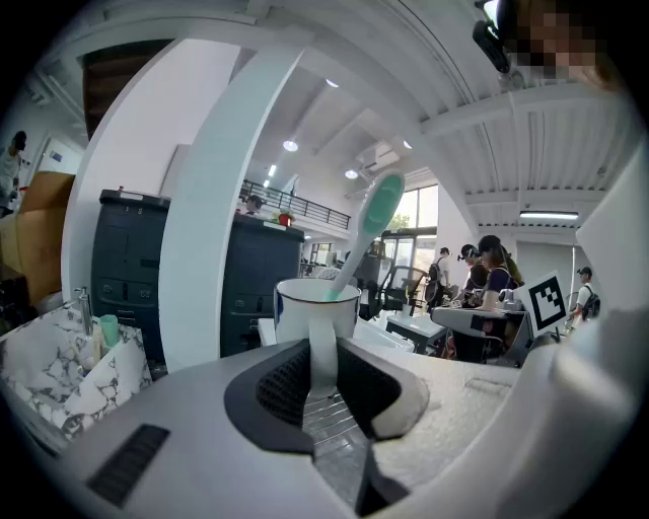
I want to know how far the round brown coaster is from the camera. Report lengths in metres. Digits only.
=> Round brown coaster not visible.
